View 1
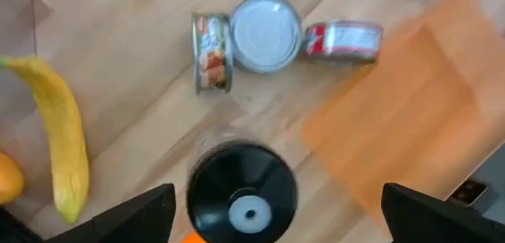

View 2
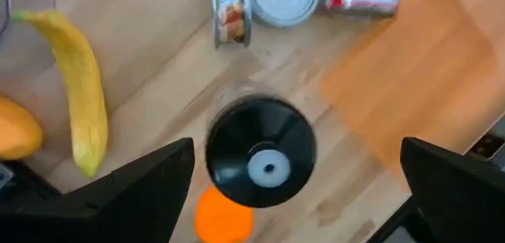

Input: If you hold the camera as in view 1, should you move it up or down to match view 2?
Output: down
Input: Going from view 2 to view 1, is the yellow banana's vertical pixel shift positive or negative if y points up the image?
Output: negative
